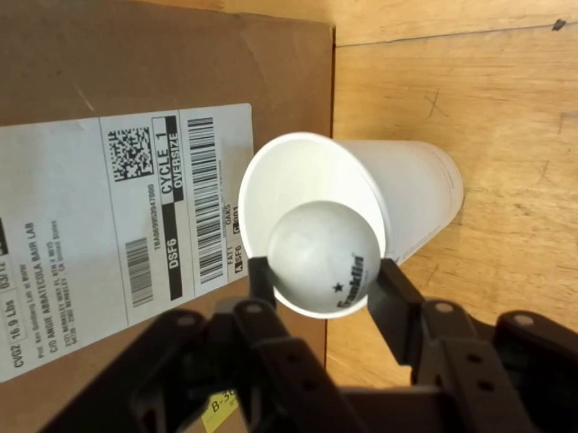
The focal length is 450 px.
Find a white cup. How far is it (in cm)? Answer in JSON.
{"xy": [393, 178], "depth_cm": 19.5}
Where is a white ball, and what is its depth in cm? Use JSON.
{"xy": [324, 252], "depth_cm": 15.4}
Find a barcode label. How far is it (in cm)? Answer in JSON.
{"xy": [137, 255], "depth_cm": 21.9}
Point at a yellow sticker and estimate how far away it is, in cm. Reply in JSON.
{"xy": [222, 403], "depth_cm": 28.6}
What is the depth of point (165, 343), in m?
0.11
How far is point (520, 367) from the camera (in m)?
0.12
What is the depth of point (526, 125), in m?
0.23
